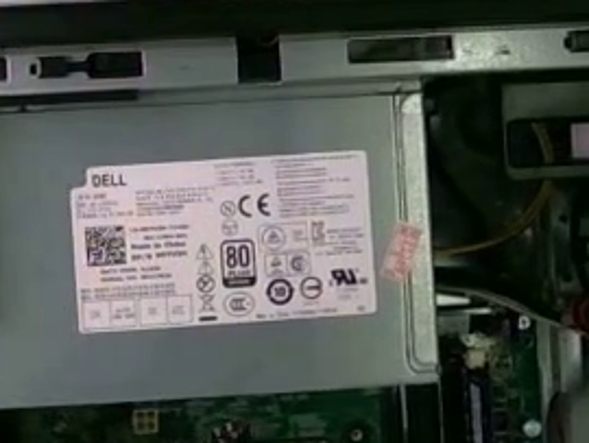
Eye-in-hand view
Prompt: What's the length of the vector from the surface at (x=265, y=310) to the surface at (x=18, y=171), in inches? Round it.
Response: Approximately 3 inches.

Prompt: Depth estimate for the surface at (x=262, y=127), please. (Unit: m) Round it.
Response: 0.22 meters or so.

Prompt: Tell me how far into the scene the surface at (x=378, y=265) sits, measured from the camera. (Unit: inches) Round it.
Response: Somewhere near 9 inches.

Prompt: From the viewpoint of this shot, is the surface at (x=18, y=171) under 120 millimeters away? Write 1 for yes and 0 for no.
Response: 0

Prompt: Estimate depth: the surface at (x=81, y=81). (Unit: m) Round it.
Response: I'd estimate 0.21 meters.

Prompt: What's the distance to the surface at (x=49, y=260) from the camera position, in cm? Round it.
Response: Approximately 22 centimeters.

